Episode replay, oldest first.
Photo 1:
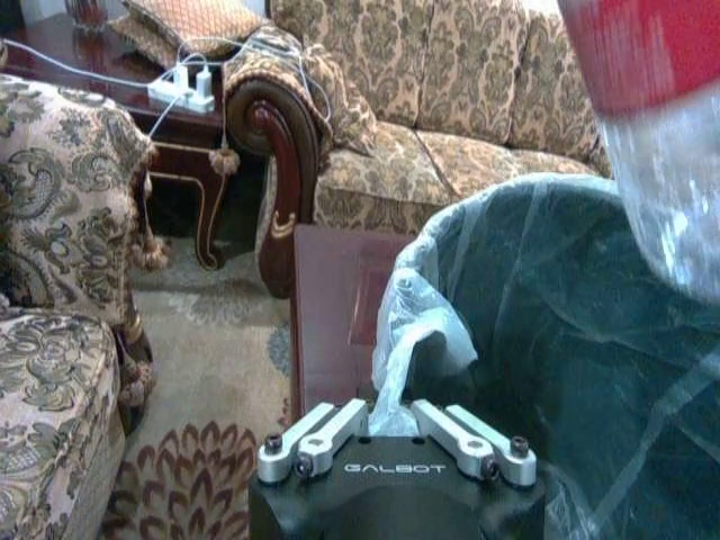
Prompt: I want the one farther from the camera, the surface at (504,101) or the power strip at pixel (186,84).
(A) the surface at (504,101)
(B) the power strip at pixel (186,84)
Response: A

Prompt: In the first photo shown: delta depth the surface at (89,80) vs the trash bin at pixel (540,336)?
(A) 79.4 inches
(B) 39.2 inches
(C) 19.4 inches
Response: B

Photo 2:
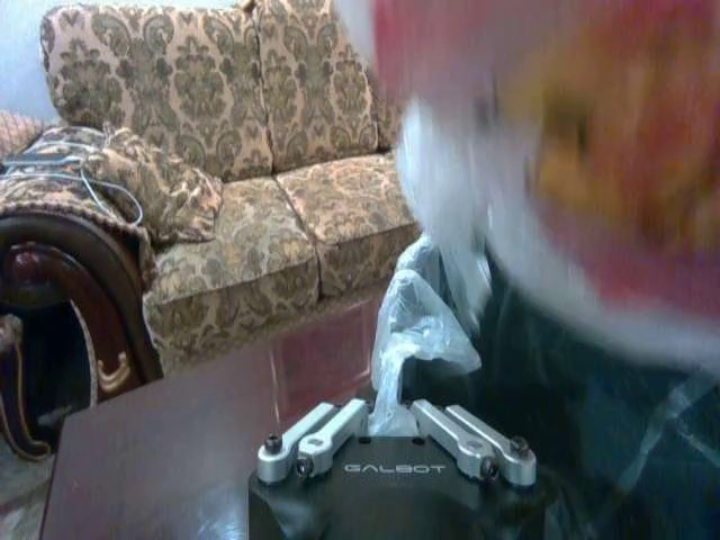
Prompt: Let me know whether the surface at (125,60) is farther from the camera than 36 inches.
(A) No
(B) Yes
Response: B

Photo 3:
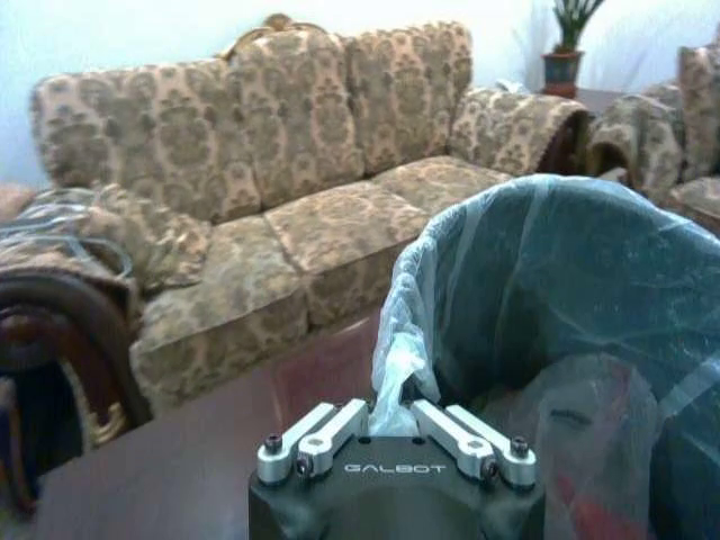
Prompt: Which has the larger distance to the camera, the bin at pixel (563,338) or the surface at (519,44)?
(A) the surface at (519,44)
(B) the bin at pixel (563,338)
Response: A

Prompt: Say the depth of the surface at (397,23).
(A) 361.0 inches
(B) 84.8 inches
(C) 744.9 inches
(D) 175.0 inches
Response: B

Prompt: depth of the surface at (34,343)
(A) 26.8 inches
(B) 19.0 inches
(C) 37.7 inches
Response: C

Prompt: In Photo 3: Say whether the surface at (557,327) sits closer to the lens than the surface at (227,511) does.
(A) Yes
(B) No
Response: A

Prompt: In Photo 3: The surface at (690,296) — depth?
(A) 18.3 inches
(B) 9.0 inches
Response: B

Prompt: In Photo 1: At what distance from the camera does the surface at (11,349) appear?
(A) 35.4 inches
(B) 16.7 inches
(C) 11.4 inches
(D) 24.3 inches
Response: D

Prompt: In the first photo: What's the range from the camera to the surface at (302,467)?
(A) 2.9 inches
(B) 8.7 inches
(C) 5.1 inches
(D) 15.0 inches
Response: C

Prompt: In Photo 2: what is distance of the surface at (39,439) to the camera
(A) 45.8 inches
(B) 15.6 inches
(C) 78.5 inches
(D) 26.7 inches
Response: A

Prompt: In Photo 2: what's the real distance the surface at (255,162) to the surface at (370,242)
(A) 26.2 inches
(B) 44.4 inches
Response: A

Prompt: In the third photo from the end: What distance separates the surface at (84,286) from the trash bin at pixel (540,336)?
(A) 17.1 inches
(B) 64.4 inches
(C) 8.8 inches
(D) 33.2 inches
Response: D

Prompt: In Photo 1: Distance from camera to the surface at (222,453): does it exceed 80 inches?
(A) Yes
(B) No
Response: B

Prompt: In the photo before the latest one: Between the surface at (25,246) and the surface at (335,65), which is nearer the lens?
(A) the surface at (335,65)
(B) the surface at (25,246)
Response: B

